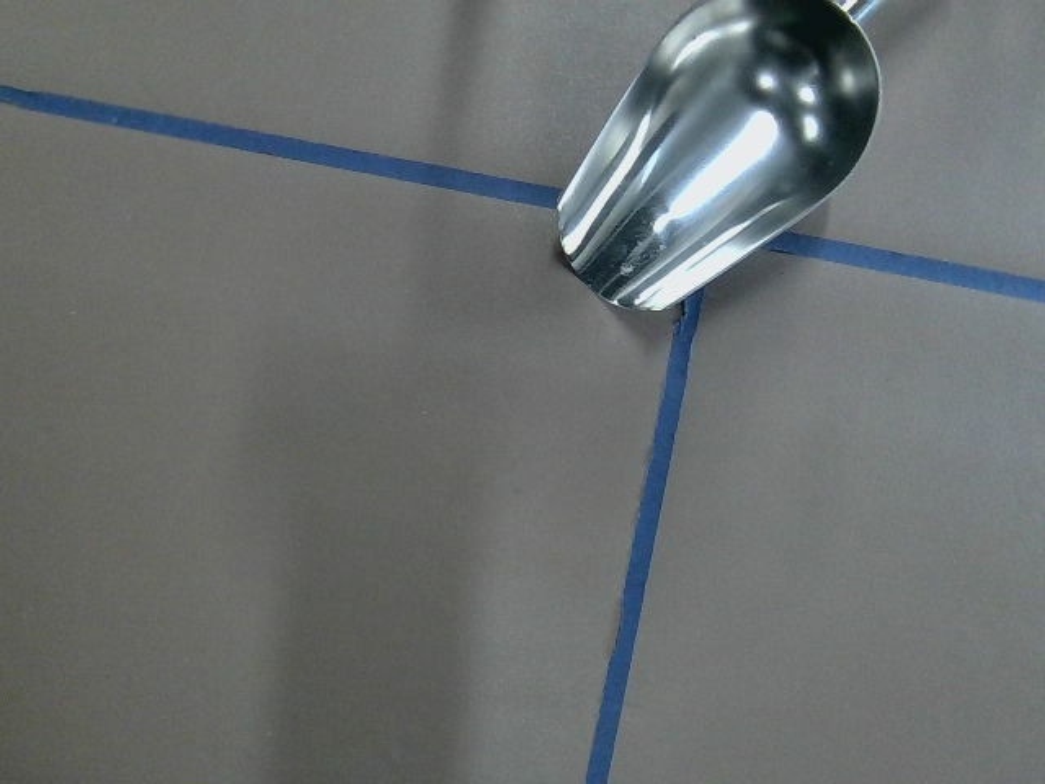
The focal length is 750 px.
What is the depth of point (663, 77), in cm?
33.1
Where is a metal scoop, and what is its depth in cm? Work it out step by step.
Pixel: (745, 118)
Endpoints: (633, 84), (815, 203)
Apparent span = sqrt((815 - 633)^2 + (203 - 84)^2) = 217 px
Real span: about 9.5 cm
Distance from the camera = focal length * real span / apparent span = 750 * 9.5 / 217 = 32.8 cm
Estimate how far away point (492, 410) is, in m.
0.360
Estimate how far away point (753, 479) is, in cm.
35.6
